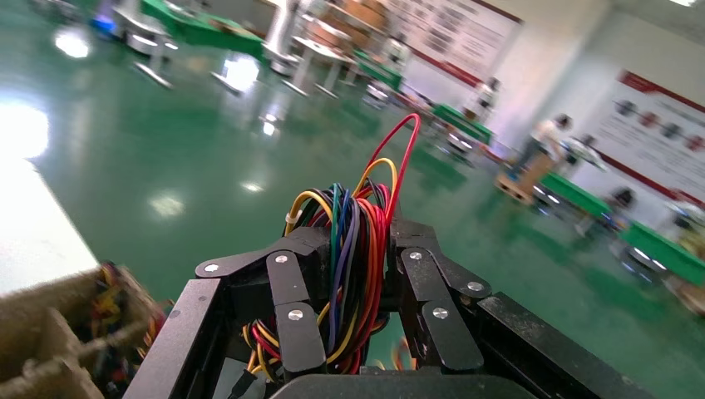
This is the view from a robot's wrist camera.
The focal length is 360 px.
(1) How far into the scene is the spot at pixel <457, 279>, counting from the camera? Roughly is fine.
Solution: The camera is 0.10 metres from the spot at pixel <457, 279>.
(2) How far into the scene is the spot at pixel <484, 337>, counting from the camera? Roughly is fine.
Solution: The camera is 0.10 metres from the spot at pixel <484, 337>.
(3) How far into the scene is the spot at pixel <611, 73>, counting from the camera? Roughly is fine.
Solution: The camera is 5.80 metres from the spot at pixel <611, 73>.
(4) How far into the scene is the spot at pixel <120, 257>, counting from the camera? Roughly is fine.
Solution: The camera is 1.69 metres from the spot at pixel <120, 257>.
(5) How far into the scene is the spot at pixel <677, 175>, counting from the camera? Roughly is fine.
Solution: The camera is 5.72 metres from the spot at pixel <677, 175>.
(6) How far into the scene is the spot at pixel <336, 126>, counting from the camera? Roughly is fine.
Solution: The camera is 4.68 metres from the spot at pixel <336, 126>.
